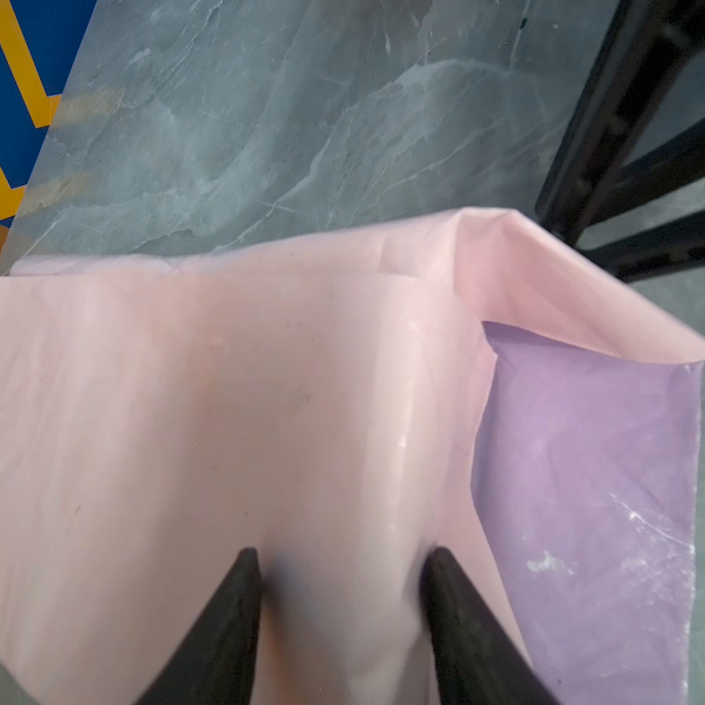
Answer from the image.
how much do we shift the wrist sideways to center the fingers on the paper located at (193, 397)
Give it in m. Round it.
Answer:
0.04 metres to the left
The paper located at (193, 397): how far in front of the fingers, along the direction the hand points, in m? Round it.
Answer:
0.03 metres
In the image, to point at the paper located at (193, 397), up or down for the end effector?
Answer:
up
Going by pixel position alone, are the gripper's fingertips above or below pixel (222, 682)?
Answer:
above
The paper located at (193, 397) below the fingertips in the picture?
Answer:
no
